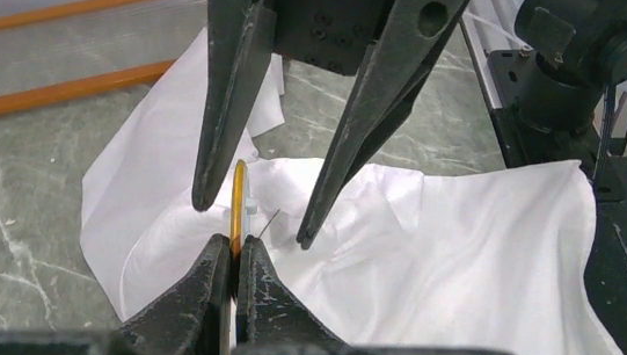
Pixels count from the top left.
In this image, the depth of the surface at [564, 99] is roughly 44.7 centimetres.
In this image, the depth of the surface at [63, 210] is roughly 43.8 centimetres.
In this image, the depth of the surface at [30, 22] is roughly 60.9 centimetres.
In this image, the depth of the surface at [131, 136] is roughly 47.8 centimetres.
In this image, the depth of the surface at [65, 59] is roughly 57.7 centimetres.
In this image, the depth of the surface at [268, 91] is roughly 52.0 centimetres.
